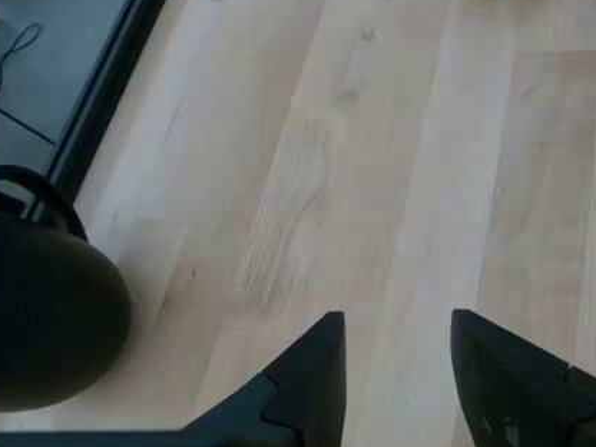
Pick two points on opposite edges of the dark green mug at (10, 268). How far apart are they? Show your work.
True size ≈ 13.6 cm
Opposite edges: (10, 166), (10, 410)
Size in pixels = 410 - 166 = 244 px
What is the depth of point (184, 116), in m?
0.347
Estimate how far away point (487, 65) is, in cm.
28.1
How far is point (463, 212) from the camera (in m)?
0.252
